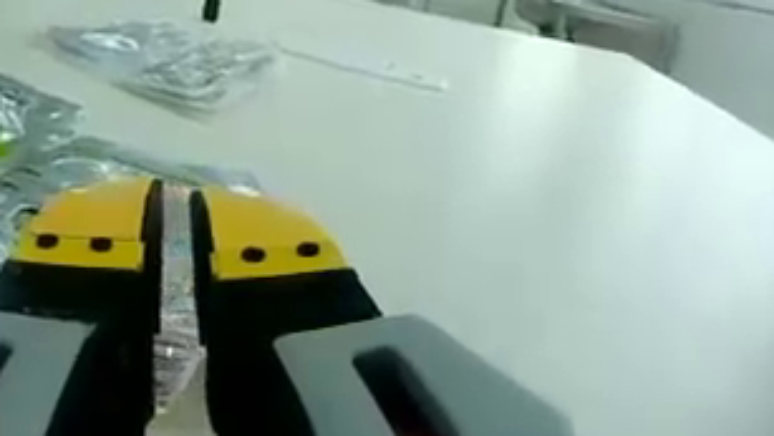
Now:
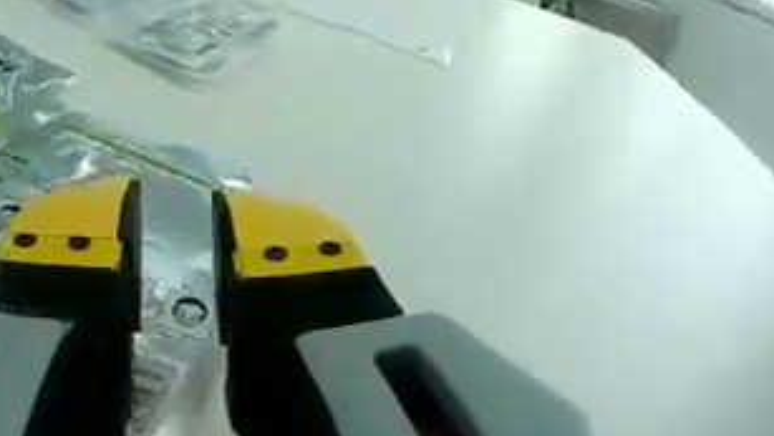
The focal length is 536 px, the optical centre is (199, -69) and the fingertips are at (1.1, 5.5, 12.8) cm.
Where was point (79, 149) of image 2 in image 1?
[92, 166]
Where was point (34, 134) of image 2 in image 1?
[48, 154]
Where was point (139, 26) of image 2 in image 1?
[141, 67]
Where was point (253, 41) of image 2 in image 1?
[251, 75]
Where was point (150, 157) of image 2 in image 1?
[161, 171]
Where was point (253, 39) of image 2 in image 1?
[251, 73]
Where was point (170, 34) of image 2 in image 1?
[171, 72]
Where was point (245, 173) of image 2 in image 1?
[252, 181]
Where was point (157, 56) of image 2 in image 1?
[160, 90]
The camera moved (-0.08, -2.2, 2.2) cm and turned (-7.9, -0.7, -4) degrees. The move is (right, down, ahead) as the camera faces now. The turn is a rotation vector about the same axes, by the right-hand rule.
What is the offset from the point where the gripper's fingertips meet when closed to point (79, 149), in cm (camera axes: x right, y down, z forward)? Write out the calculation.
Match in image 1: (92, 166)
Lens distortion: significant, but it mostly cancels in the depth
With the camera's turn undone = (92, 166) rotated by (7.9, 0.7, 4) degrees = (91, 75)
Shift in y = 75 − 149 = -74 px
Pixels from centre = 75 − (-69) = 144 px
Depth = (focal length × move down − pixels from centre × move ahead) ÷ shift = (536 × (-2.2) − 144 × 2.2) ÷ (-74) = (-1179.2 − 316.8) ÷ (-74) = -1496 ÷ (-74) = 20.2 cm
Right of the camera ≈ -4.9 cm
Down from the camera ≈ 9.0 cm
Offset = (right, down, depth) − fingertips = (-4.9, 9.0, 20.2) − (1.1, 5.5, 12.8) = (-6.0, 3.5, 7.4) cm
Between the fingers? no
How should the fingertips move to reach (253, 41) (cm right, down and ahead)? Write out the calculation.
Match in image 1: (251, 75)
Lens distortion: small
With the camera's turn undone = (251, 75) rotated by (7.9, 0.7, 4) degrees = (249, 2)
Shift in y = 2 − 41 = -39 px
Pixels from centre = 2 − (-69) = 71 px
Depth = (focal length × move down − pixels from centre × move ahead) ÷ shift = (536 × (-2.2) − 71 × 2.2) ÷ (-39) = (-1179.2 − 156.2) ÷ (-39) = -1335.4 ÷ (-39) = 34.2 cm
Right of the camera = (x − centre x) × depth ÷ focal length = (253 − 199) × 34.2 ÷ 536 = 3.4 cm
Down from the camera = (y − centre y) × depth ÷ focal length = (41 − (-69)) × 34.2 ÷ 536 = 7.0 cm
Offset = (right, down, depth) − fingertips = (3.4, 7.0, 34.2) − (1.1, 5.5, 12.8) = (2.3, 1.5, 21.4) cm
Between the fingers? no
